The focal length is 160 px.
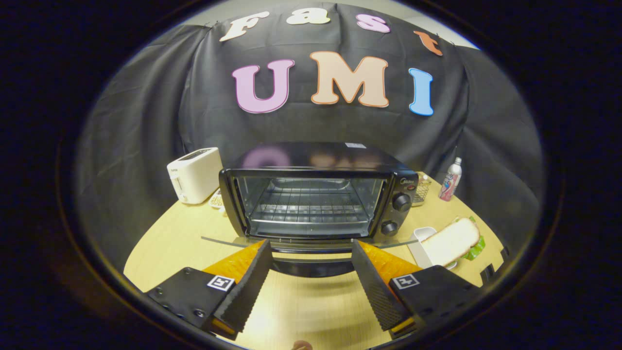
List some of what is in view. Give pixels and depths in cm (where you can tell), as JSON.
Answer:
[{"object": "toaster oven", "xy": [316, 194], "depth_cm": 44.1}, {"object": "worktop", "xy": [165, 248]}]

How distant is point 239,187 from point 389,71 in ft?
2.605

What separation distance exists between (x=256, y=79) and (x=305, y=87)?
0.228m

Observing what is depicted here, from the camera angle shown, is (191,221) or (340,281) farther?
(191,221)

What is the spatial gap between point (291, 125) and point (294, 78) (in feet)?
0.794

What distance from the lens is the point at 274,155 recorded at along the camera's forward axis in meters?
0.287

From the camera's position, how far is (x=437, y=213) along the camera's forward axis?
405mm

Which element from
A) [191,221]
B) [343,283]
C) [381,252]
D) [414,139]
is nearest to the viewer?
[381,252]

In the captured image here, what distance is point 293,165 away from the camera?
244 mm

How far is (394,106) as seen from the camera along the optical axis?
59.5 centimetres

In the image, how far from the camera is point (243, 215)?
26.6 centimetres

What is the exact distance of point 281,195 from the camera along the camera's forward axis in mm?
433

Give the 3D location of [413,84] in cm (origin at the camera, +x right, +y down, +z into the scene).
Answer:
(48.4, -54.5, 51.7)

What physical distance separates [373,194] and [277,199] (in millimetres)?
248

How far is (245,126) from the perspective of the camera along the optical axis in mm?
636

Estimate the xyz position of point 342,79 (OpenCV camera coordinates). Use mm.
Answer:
(119, -489, 527)

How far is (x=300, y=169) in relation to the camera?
22.5cm

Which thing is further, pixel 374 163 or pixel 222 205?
pixel 222 205
